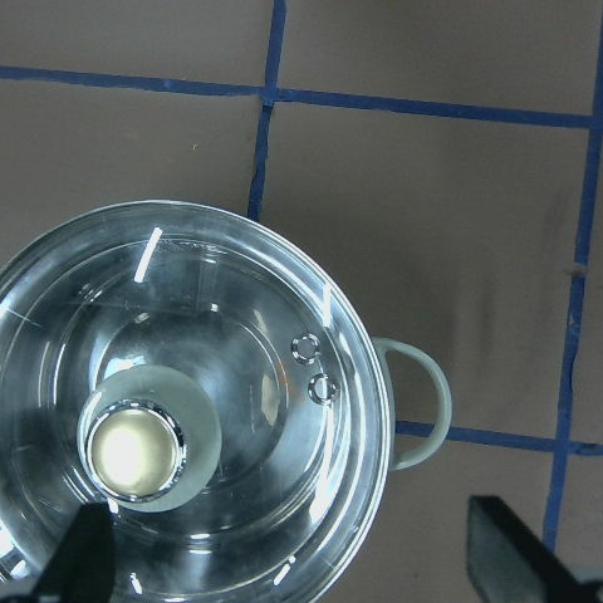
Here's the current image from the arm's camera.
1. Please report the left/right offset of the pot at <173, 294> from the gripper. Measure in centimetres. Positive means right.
-6
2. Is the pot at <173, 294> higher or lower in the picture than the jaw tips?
higher
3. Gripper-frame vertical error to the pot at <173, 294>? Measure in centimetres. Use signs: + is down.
-4
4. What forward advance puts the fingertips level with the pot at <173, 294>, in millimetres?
248
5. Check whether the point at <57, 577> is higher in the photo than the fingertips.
no
